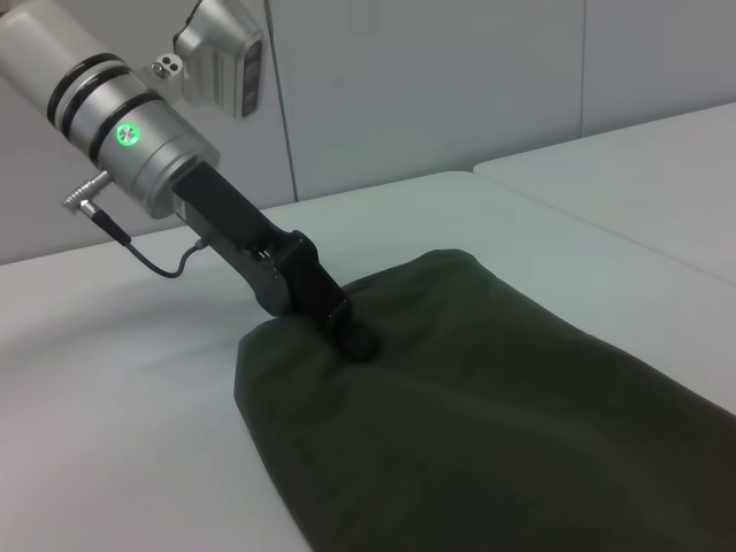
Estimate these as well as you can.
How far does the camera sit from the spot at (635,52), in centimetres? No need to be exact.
Around 87 cm.
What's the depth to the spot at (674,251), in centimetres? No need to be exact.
It's 55 cm away.
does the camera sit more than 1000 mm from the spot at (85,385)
no
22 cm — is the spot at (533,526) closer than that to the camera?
no
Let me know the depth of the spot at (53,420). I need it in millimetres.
431 mm or so.
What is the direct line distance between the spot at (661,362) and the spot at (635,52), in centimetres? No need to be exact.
About 59 cm, straight-line.
